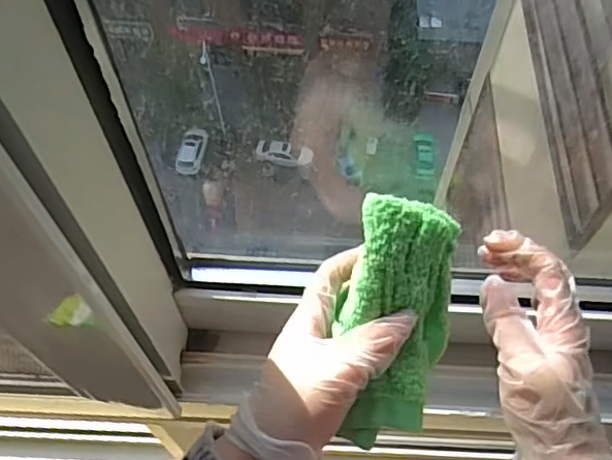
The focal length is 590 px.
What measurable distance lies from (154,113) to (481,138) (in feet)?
8.622

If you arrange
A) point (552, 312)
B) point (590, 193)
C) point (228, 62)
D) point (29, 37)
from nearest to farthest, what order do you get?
point (29, 37) < point (228, 62) < point (552, 312) < point (590, 193)

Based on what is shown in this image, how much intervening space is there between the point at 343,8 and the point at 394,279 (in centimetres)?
14.5

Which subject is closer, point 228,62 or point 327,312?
point 228,62

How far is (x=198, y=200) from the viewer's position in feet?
1.293

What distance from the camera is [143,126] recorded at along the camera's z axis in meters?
0.335

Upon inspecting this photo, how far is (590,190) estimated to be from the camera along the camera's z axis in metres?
1.690

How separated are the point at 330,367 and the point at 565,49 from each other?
1982 mm

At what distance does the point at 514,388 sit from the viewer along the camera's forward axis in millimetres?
319

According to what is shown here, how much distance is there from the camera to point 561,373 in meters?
0.315

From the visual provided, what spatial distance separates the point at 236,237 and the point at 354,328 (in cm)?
13.7

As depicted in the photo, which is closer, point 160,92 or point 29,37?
point 29,37

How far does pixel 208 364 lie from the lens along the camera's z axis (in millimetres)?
482

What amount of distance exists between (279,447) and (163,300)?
171 millimetres

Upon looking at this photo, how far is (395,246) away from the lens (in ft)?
1.067

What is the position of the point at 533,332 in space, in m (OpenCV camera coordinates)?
(0.128, 0.058, 0.327)

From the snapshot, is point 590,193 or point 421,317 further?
point 590,193

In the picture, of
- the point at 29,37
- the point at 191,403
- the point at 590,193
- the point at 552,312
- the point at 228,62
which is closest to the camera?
the point at 29,37

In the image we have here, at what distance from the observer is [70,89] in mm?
265

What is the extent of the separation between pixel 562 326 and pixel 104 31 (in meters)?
0.282

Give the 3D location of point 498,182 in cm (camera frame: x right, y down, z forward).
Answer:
(83.6, -20.5, 252.6)

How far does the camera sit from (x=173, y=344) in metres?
0.465

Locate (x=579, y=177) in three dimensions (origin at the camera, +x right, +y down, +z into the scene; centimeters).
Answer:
(82.0, -15.8, 173.7)
